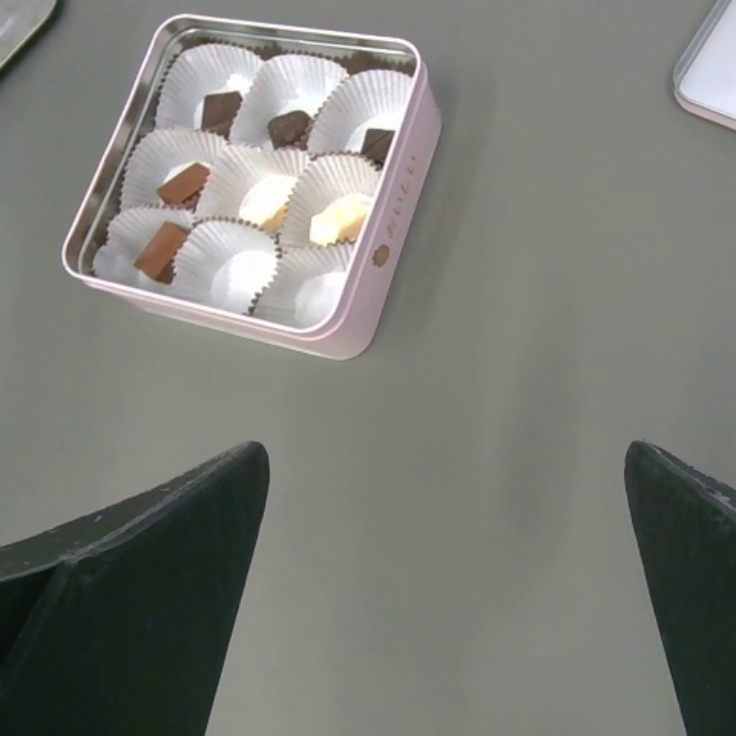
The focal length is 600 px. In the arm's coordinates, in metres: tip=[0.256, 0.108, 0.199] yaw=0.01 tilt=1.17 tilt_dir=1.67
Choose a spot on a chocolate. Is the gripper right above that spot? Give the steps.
Chocolate: at (287, 126)
Going straight down, the gripper lands at: (514, 505)
Offset right in the picture ≈ -0.138 m
Offset up in the picture ≈ 0.235 m
Picture right, in the arm's axes = (cos(yaw), sin(yaw)) = (cos(0.01), sin(0.01)) = (1.000, 0.010)
Picture up, in the arm's axes = (-sin(yaw), cos(yaw)) = (-0.010, 1.000)
Move = offset right × picture right + offset up × picture up = -0.138 × (1.000, 0.010) + 0.235 × (-0.010, 1.000) = (-0.140, 0.234) m
Target = tip + move = (0.256, 0.108) + (-0.140, 0.234) = (0.116, 0.342) m
Length of the move = √((-0.140)² + 0.234²) = 0.273 m
Lined up (within 0.02 m)? 0.273 ≥ 0.02, so no
